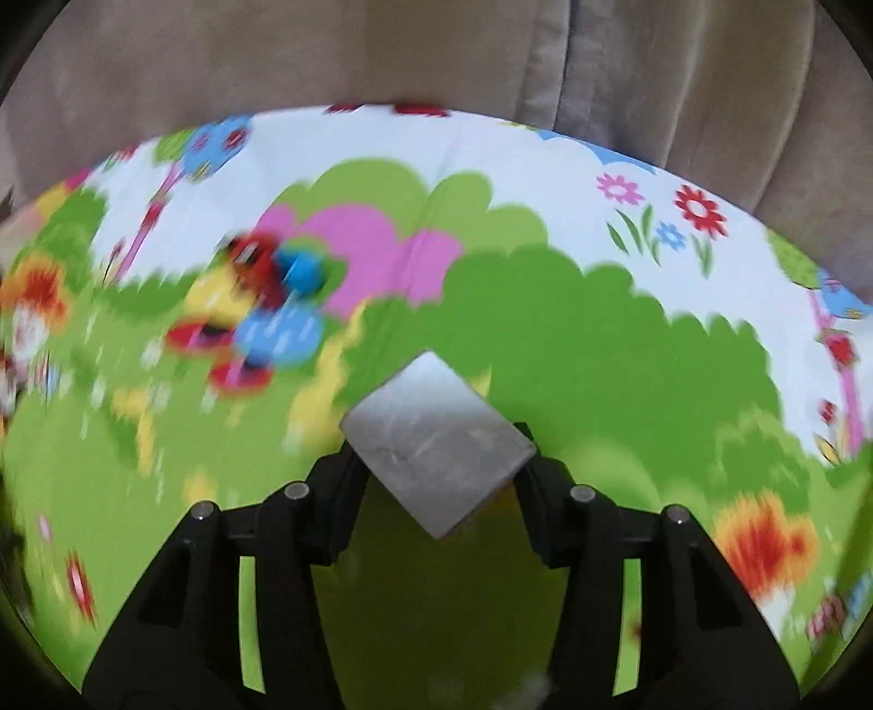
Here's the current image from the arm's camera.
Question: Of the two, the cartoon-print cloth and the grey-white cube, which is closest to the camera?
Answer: grey-white cube

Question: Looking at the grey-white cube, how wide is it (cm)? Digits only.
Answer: 3.9

